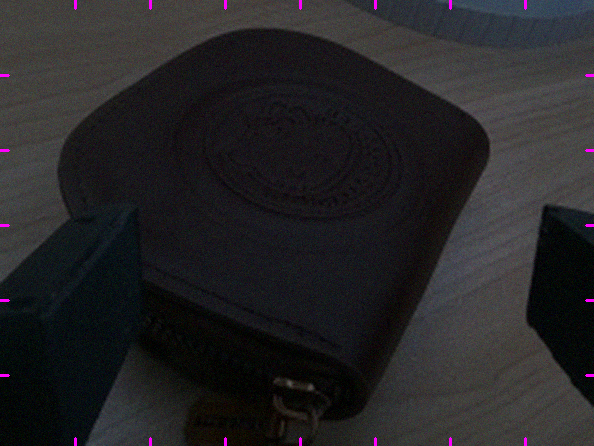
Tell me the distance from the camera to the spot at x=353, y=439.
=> About 12.7 centimeters
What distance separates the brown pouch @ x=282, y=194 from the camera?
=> About 12.8 centimeters
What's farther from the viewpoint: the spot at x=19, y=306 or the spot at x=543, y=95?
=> The spot at x=543, y=95
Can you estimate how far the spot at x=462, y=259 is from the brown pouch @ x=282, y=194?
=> About 6.6 centimeters
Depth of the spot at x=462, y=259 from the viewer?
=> About 16.6 centimeters
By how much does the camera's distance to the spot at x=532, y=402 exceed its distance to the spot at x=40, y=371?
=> About 7.7 centimeters
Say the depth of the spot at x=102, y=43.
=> About 19.9 centimeters
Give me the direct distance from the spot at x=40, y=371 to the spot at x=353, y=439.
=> About 8.2 centimeters
